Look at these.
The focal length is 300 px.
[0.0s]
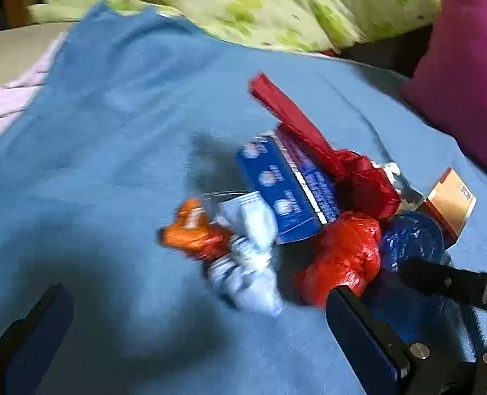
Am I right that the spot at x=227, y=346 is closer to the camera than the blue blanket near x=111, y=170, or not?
Yes
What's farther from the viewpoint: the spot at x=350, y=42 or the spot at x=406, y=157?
The spot at x=350, y=42
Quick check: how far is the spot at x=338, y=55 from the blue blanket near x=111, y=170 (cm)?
Roughly 75.6 cm
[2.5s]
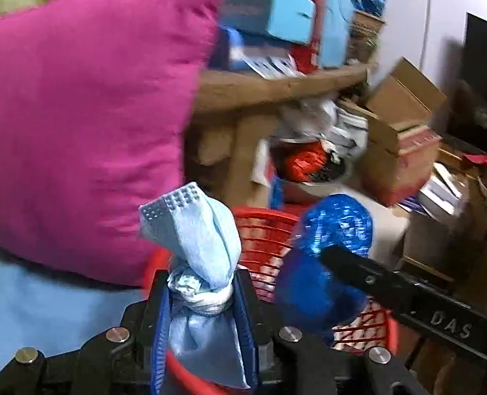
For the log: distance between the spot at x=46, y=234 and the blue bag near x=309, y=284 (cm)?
Roughly 28.3 cm
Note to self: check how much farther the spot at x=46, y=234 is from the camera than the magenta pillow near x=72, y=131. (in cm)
Roughly 4.4 cm
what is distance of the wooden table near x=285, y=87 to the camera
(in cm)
Roughly 54.9 cm
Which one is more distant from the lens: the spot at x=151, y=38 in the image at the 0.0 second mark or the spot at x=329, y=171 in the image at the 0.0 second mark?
The spot at x=151, y=38 in the image at the 0.0 second mark
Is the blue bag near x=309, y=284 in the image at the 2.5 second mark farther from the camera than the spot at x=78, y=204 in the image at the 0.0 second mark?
No
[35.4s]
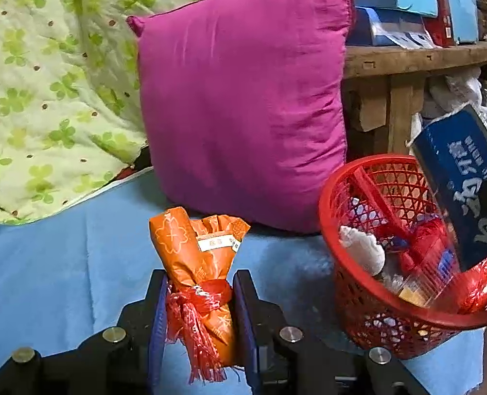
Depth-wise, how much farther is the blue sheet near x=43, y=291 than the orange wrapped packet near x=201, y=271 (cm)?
Roughly 30.2 cm
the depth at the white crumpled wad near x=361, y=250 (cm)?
Roughly 26.6 cm
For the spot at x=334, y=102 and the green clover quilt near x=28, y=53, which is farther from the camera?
The green clover quilt near x=28, y=53
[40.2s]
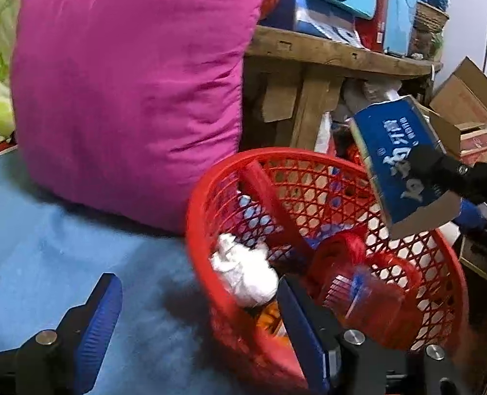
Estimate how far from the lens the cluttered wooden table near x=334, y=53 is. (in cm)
Roughly 44.7 cm
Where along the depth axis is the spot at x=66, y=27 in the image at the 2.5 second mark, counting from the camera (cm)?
Roughly 21.6 cm
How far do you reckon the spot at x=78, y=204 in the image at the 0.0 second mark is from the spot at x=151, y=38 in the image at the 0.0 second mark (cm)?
Roughly 35.6 cm
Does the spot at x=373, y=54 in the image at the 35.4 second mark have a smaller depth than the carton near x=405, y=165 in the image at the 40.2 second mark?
No
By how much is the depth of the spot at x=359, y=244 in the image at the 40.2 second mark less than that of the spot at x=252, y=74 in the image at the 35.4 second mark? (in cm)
8.6 cm
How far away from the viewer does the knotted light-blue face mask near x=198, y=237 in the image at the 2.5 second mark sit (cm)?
Roughly 10.2 cm
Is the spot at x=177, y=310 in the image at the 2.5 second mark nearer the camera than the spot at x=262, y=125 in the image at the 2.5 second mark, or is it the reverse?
The spot at x=177, y=310 in the image at the 2.5 second mark
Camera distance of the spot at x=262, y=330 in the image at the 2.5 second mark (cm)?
Roughly 8.1 cm
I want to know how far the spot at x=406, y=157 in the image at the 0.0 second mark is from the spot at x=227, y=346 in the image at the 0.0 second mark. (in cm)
Roughly 32.3 cm
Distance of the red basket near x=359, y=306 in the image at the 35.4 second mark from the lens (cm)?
Roughly 24.2 cm
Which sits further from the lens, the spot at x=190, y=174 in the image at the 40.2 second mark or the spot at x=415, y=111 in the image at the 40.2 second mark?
The spot at x=190, y=174 in the image at the 40.2 second mark
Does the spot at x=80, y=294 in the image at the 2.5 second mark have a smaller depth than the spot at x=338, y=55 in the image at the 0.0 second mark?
Yes
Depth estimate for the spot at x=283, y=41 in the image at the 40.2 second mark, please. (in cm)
Roughly 34.7 cm
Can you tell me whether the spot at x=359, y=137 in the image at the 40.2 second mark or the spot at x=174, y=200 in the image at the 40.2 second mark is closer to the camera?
The spot at x=359, y=137 in the image at the 40.2 second mark
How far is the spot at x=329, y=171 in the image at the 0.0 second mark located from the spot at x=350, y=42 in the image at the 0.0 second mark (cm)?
Roughly 70.5 cm
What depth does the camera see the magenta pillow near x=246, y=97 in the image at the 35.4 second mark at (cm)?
Roughly 34.4 cm
